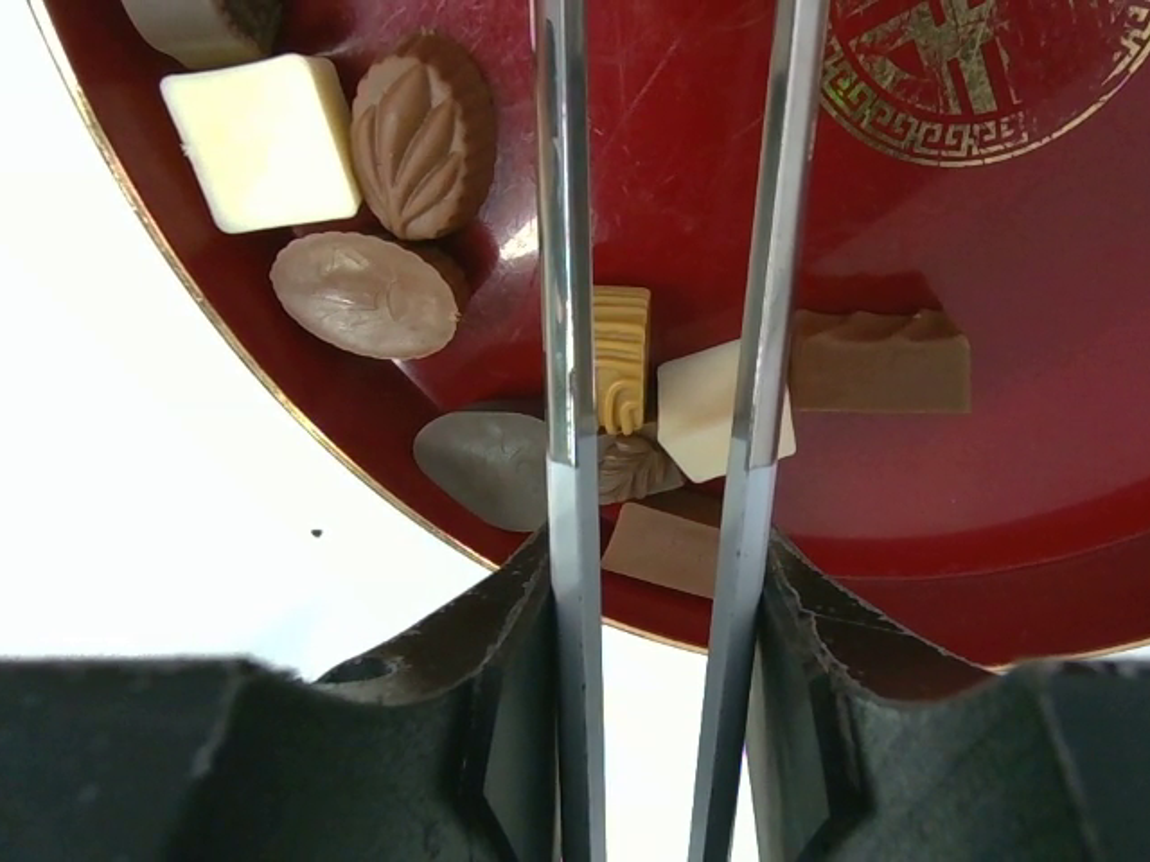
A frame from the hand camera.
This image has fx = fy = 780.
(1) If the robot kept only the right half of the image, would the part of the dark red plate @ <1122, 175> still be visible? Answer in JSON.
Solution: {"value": "yes"}
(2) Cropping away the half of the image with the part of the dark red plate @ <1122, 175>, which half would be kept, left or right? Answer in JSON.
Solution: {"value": "left"}
